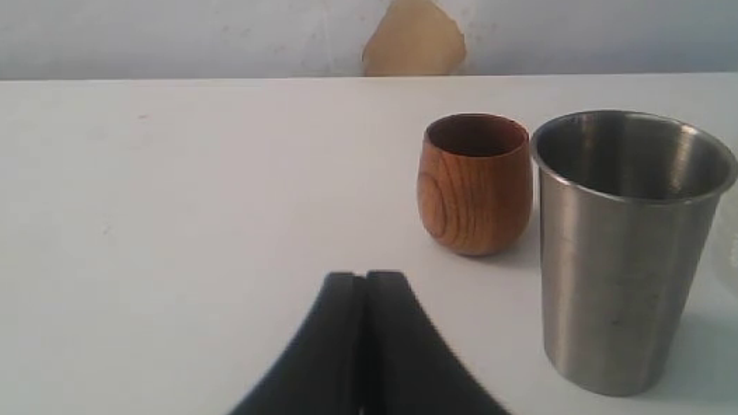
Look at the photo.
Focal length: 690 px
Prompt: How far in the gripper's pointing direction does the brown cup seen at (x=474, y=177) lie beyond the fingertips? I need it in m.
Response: 0.27 m

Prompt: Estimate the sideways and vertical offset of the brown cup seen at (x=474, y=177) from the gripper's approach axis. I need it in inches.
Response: 3 in right, then 4 in down

